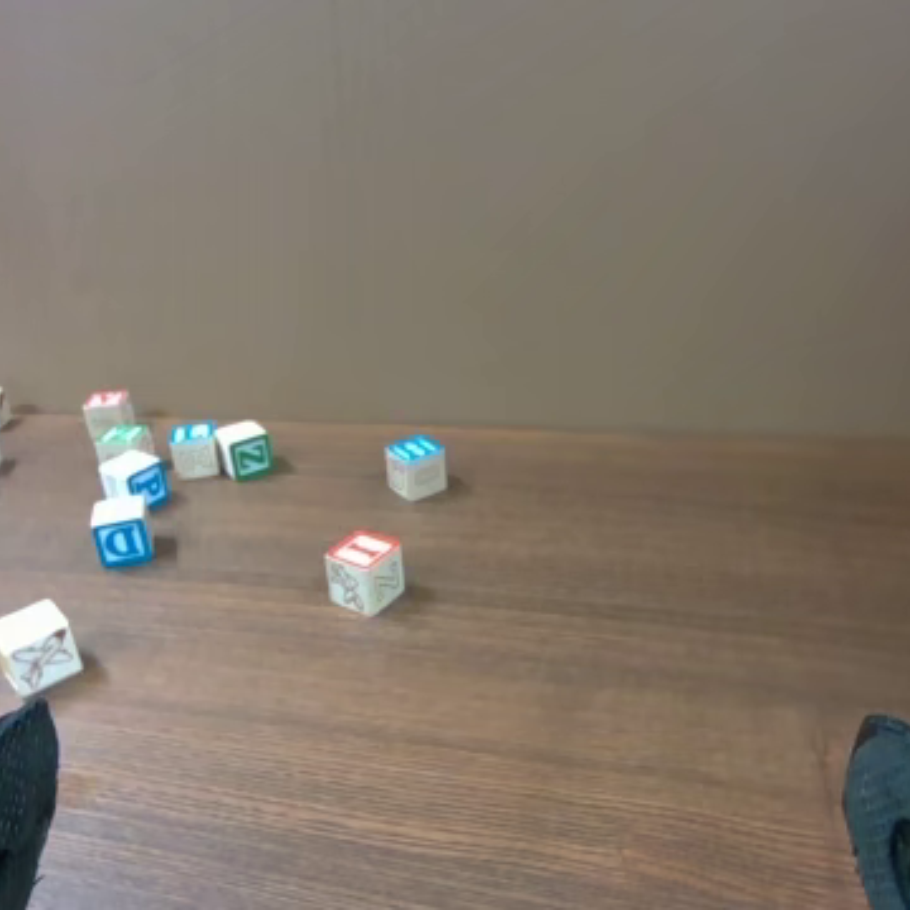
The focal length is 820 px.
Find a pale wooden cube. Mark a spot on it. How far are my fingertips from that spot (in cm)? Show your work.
Where the fingertips would meet: pixel (450, 753), depth ≈ 9.5 cm
Pale wooden cube: pixel (36, 645), depth ≈ 37.6 cm
Ahead = object depth − fingertip depth = 37.6 − 9.5 = 28.1 cm
Right of the fingertips ≈ -19.2 cm
Down from the fingertips ≈ 5.5 cm
Distance = √(ahead² + right² + down²) = √(28.1² + (-19.2)² + 5.5²) = 34.5 cm
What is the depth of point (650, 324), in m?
0.580
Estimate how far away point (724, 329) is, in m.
0.571
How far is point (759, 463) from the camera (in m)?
0.553
